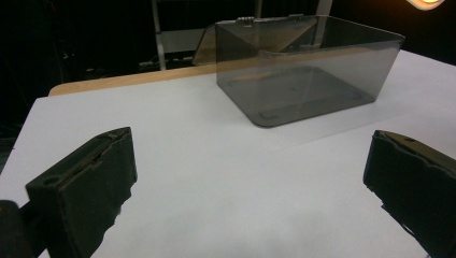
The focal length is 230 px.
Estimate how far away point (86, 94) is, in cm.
37.0
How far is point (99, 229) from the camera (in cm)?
6.7
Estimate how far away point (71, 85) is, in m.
0.440
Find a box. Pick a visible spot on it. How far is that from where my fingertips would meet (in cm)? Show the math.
Where the fingertips would meet: at (247, 144), depth ≈ 11.4 cm
Box: at (304, 66), depth ≈ 26.9 cm
Ahead = object depth − fingertip depth = 26.9 − 11.4 = 15.5 cm
Right of the fingertips ≈ 7.9 cm
Down from the fingertips ≈ -8.1 cm
Straight-line distance = √(ahead² + right² + down²) = √(15.5² + 7.9² + (-8.1)²) = 19.2 cm
